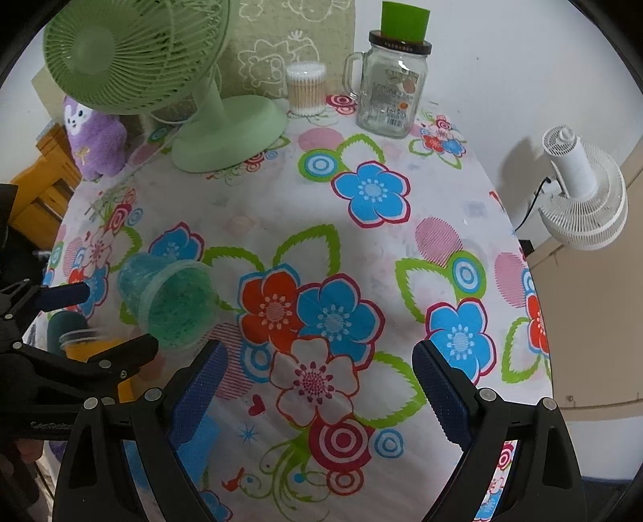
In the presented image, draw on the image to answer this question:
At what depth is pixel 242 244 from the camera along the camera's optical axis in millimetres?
227

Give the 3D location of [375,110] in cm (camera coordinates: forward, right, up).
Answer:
(25.2, 6.9, 20.3)

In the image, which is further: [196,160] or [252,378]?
[196,160]

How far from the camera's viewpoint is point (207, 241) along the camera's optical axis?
0.23 metres

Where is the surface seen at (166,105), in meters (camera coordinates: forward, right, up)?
(0.168, -0.153, 0.170)

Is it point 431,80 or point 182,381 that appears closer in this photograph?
point 182,381

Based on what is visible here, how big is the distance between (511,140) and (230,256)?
67.1 cm

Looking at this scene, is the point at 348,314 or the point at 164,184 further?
the point at 164,184

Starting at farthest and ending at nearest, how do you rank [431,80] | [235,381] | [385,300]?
[431,80], [385,300], [235,381]

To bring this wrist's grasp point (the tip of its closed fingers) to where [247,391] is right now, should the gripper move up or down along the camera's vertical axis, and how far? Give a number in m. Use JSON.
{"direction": "down", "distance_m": 0.057}

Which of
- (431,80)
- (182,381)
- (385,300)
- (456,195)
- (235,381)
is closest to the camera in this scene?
(182,381)

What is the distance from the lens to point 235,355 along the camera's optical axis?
188 mm

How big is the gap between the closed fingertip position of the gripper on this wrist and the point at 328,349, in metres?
0.07

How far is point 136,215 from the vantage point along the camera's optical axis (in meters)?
0.25

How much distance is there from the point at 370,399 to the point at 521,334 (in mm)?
170

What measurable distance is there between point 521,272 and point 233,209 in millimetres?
327

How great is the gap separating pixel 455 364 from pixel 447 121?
14.48 inches

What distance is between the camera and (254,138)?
27.2 cm

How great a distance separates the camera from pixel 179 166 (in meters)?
0.27

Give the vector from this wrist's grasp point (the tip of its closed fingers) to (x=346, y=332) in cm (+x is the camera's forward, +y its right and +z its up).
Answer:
(6.5, 2.0, -1.0)

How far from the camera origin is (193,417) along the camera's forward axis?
0.07 m

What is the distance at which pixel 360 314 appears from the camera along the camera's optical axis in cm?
19.9

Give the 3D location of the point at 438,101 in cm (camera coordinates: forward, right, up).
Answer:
(34.9, 22.9, 33.3)

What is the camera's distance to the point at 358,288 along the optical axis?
208 mm

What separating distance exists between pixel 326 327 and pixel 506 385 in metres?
0.18

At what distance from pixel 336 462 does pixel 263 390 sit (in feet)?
0.28

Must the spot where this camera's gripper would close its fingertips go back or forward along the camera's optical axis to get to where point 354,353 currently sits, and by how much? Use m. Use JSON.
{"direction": "forward", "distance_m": 0.058}
